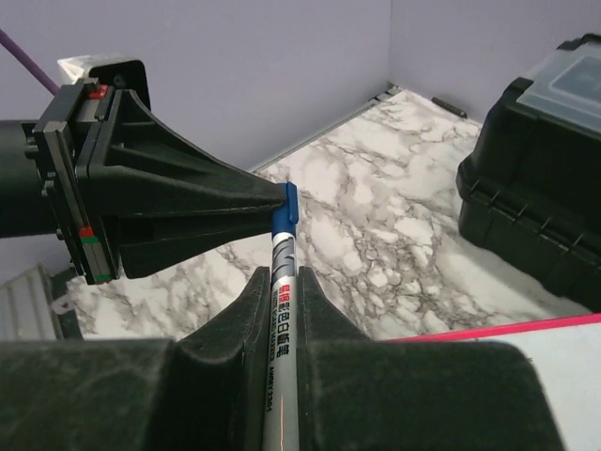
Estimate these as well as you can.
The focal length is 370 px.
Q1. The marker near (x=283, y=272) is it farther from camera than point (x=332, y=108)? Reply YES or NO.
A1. NO

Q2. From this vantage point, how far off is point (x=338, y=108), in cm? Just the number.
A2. 76

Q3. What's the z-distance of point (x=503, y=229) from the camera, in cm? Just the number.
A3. 43

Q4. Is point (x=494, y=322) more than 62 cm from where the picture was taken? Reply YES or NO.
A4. NO

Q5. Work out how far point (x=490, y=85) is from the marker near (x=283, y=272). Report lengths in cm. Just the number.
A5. 62

